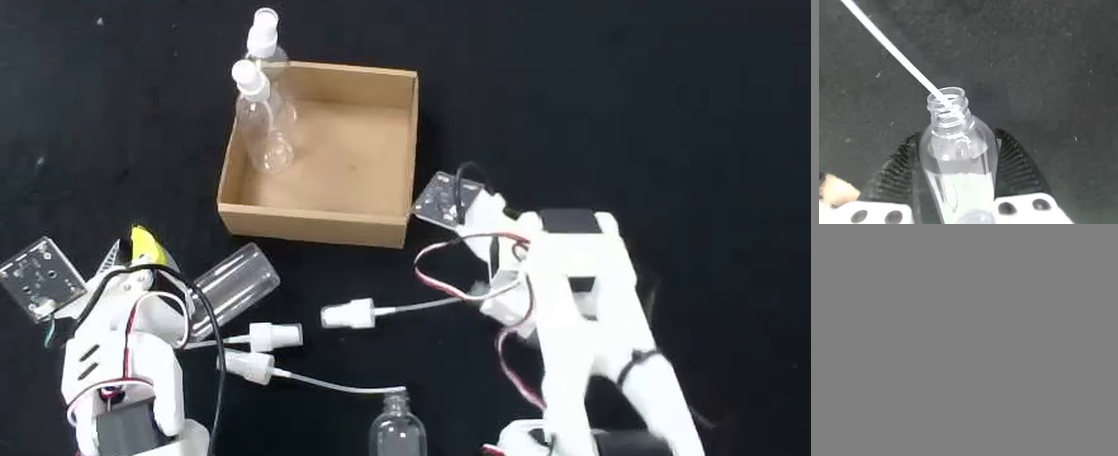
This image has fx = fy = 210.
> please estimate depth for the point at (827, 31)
118 millimeters
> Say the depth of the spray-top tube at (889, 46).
123 millimeters
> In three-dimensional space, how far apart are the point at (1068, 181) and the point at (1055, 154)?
29 millimeters
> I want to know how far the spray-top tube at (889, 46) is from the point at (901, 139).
63 millimeters
